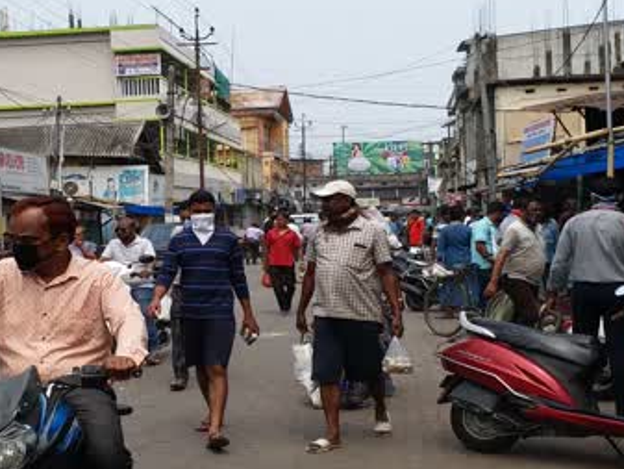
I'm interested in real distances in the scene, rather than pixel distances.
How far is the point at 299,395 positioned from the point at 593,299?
315 cm

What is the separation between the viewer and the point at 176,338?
10.7m

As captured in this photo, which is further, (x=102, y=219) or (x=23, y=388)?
(x=102, y=219)

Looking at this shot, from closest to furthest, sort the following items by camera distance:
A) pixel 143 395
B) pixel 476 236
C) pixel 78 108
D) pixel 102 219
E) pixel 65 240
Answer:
pixel 65 240
pixel 143 395
pixel 476 236
pixel 102 219
pixel 78 108

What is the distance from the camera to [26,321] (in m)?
4.25

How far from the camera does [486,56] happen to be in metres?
48.9

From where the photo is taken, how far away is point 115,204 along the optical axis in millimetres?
33811

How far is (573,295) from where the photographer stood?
8.00 meters

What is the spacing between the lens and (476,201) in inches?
1781

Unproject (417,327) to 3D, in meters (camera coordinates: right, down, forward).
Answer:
(1.56, 1.39, 16.67)

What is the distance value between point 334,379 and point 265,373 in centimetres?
403

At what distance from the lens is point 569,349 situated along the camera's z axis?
23.8 ft

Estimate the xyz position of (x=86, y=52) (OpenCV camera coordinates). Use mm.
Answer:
(-10032, -8095, 47218)

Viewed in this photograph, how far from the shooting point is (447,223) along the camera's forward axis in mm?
17343

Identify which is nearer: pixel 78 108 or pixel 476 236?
pixel 476 236

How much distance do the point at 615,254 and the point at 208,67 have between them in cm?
5058

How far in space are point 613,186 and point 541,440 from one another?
1.90 meters

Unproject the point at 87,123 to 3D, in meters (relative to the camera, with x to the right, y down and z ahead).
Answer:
(-9.22, -4.59, 43.82)

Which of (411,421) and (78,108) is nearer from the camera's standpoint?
(411,421)

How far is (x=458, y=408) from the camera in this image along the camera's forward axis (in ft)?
24.8

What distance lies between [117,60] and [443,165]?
36.1 meters

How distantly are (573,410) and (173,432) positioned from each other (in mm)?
2931

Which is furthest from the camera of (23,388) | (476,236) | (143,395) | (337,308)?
(476,236)
